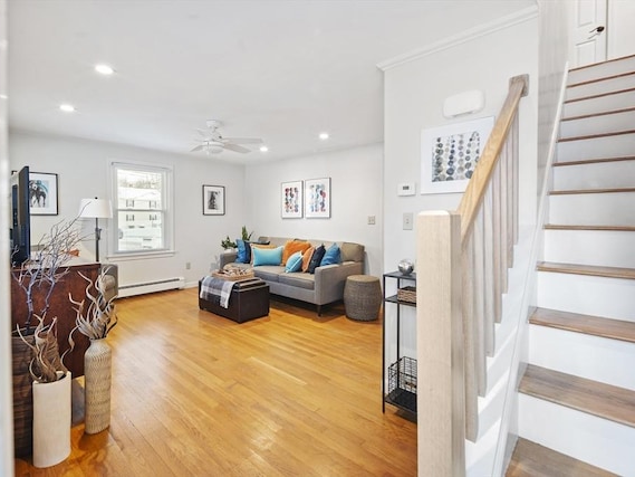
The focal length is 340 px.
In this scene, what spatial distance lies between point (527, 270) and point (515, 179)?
449mm

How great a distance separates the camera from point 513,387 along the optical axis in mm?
1234

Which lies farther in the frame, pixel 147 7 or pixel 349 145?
pixel 349 145

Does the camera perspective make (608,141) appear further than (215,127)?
No

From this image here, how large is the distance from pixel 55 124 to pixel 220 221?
114 inches

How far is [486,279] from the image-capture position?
115 centimetres

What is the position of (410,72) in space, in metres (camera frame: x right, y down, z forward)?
(0.63, -1.13, 2.32)

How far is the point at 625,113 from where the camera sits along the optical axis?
90.3 inches

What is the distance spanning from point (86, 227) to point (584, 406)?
5.47 metres

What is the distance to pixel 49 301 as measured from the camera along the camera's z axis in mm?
2116

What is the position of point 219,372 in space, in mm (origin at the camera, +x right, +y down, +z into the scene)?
(-782, 1064, 2680)

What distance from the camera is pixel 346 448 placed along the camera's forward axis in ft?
6.03

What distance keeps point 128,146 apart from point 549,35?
5211 millimetres

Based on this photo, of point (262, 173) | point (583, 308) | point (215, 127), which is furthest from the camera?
point (262, 173)

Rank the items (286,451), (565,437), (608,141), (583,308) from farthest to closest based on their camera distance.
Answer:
(608,141), (286,451), (583,308), (565,437)

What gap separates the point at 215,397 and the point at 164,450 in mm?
536

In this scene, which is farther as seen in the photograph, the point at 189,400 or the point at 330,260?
the point at 330,260

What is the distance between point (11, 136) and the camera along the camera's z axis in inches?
168

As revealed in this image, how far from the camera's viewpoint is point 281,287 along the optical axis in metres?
4.65

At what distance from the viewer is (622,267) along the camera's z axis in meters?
1.61

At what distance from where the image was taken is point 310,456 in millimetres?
1781

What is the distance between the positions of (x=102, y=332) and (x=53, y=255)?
532 millimetres

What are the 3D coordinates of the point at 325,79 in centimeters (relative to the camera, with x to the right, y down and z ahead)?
(6, -127, 271)
